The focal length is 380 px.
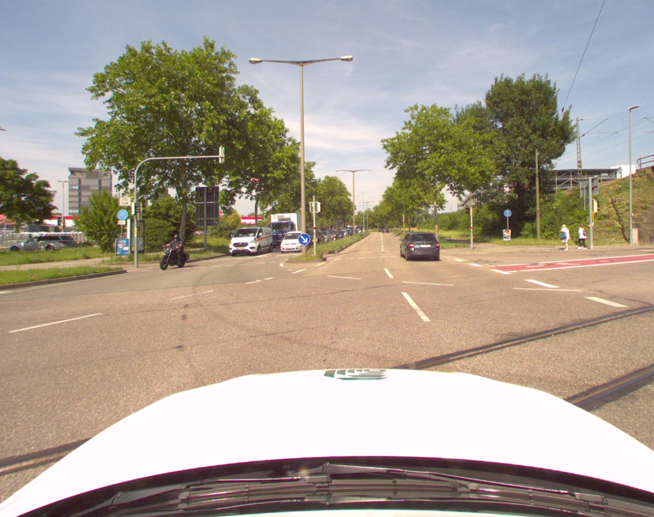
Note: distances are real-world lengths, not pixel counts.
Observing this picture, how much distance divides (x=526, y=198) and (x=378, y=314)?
1489 inches

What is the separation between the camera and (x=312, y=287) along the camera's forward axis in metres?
10.7

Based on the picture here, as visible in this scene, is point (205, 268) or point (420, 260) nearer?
point (205, 268)

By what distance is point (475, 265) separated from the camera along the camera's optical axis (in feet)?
51.6

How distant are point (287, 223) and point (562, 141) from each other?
26.8 meters

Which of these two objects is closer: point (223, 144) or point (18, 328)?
point (18, 328)

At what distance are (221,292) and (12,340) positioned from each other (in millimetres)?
4549

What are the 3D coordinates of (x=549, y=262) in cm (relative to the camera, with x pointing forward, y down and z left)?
(1621, 16, -984)

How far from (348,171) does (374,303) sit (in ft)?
163

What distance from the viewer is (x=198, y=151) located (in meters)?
28.9

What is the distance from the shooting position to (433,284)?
10.5m

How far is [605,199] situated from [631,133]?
7761 millimetres

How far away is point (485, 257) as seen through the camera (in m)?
19.8

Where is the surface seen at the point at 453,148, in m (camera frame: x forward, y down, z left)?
(31.28, -9.31, -10.92)

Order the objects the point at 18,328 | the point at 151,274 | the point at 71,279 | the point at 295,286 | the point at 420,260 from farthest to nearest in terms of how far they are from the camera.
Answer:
1. the point at 420,260
2. the point at 151,274
3. the point at 71,279
4. the point at 295,286
5. the point at 18,328

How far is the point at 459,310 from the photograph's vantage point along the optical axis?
6984mm

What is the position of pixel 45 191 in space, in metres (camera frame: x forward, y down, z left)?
(30.94, -5.31, 21.99)

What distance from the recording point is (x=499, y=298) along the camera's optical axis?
8067 mm

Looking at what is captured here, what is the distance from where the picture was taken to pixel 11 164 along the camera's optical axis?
28.9m

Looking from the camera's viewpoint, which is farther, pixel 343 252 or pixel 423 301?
pixel 343 252

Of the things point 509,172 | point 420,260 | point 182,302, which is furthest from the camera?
point 509,172

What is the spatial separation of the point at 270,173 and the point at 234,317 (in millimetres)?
30649

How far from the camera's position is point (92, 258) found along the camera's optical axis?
1020 inches
